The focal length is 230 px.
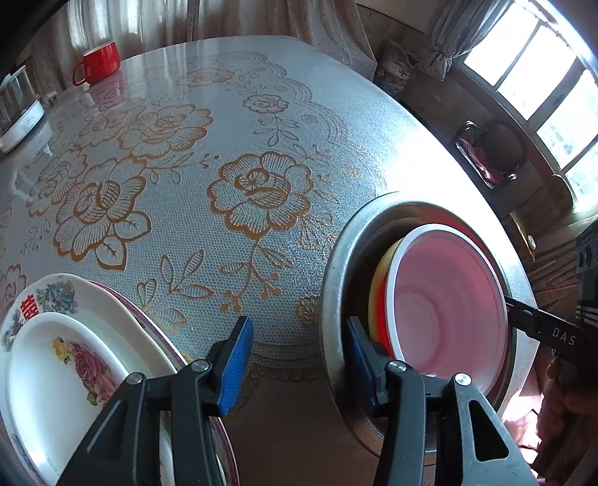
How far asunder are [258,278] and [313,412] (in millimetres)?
96

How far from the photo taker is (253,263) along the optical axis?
0.153 m

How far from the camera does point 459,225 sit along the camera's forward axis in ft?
0.453

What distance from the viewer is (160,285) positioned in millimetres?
133

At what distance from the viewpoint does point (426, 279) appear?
0.144 meters

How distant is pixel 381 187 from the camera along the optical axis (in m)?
0.210

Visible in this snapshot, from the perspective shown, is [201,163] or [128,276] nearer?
[128,276]

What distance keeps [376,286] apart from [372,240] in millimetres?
32

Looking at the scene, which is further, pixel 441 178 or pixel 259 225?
pixel 441 178

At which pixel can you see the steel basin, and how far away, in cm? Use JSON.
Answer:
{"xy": [338, 269], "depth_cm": 10.2}

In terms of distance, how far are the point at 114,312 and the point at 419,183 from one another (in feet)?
0.981

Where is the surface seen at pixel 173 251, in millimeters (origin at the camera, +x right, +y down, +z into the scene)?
(-86, -7, 144)

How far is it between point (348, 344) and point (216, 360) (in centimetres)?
5.5

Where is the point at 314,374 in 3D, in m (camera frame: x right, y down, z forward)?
(0.011, 0.072, 0.132)

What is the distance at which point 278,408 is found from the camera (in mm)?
120

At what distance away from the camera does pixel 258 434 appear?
11.0 centimetres

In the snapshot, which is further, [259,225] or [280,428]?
[259,225]

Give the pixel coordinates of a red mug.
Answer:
[99,62]

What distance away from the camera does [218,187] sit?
17.2 cm

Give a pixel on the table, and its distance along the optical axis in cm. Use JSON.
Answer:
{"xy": [239, 123], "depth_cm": 20.9}

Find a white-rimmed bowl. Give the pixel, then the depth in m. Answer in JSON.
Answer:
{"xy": [449, 299], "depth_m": 0.142}
